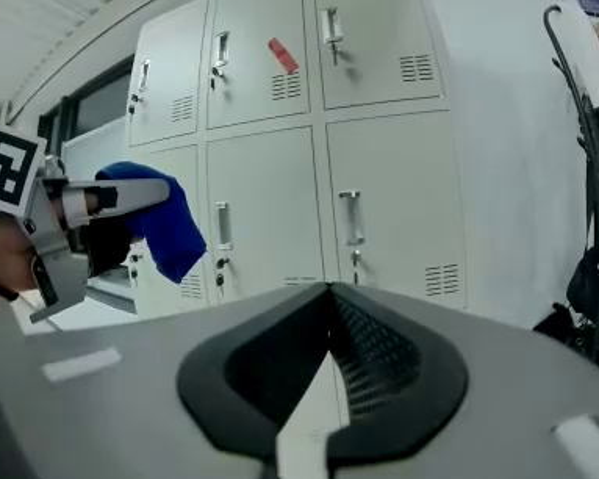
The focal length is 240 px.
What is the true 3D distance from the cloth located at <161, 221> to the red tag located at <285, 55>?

44.0 centimeters

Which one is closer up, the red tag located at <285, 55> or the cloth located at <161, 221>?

the cloth

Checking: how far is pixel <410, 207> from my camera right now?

42.3 centimeters

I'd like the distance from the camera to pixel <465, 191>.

38.8 centimeters

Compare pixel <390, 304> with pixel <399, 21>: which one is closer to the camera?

pixel <390, 304>

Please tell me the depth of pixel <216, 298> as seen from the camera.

57.5 centimeters

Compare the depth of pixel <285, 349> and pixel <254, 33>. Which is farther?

pixel <254, 33>

